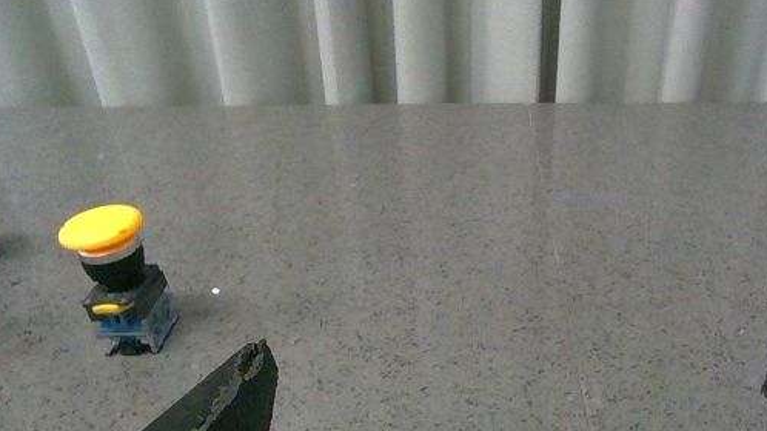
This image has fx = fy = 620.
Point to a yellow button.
column 113, row 273
